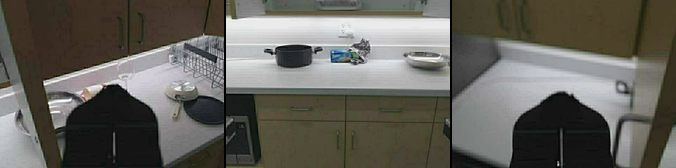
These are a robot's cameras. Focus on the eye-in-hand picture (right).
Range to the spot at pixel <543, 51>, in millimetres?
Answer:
1170 mm from the camera.
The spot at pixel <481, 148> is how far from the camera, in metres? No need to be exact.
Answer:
Somewhere near 0.85 m.
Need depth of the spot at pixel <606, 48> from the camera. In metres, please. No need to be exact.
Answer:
It's about 0.65 m away.
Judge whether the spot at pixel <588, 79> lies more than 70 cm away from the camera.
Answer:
Yes.
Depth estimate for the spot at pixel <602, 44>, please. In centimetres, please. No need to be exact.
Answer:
It's 65 cm away.
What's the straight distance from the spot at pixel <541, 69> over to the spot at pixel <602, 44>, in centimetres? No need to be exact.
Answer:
Somewhere around 63 cm.
